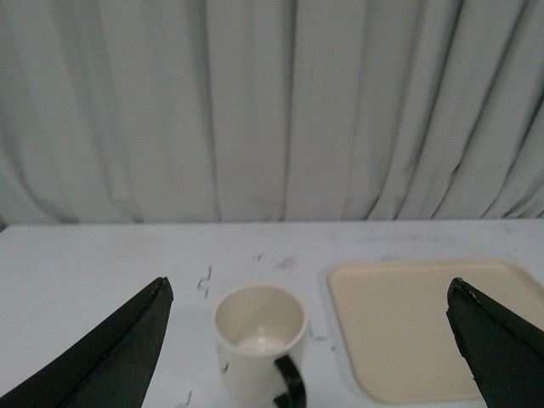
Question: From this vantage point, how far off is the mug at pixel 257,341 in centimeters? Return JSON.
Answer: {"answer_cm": 40.1}

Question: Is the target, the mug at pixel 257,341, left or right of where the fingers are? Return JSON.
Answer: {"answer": "left"}

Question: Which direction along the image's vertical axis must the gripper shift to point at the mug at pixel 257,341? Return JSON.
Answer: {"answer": "down"}

